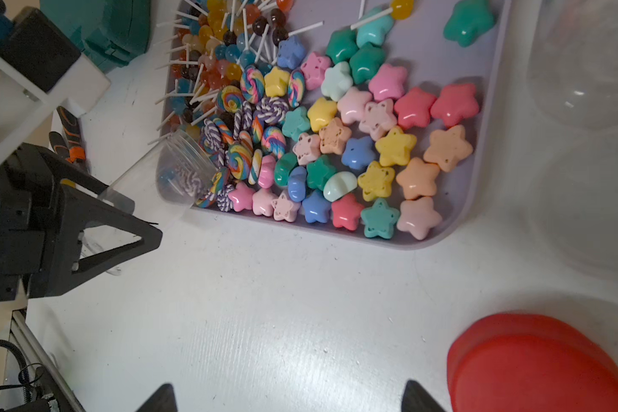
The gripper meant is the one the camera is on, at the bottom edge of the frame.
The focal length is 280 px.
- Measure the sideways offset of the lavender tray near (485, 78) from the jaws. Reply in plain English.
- Taken left-right from the claw, the lavender tray near (485, 78) is located 11.3 cm right.
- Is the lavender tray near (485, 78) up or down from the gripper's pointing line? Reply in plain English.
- To aim directly at the lavender tray near (485, 78), the end effector must shift, in its own frame, up.
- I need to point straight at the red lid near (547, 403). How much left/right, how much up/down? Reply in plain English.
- The planar move that aligns the end effector with the red lid near (547, 403) is 11.1 cm right and 2.3 cm down.
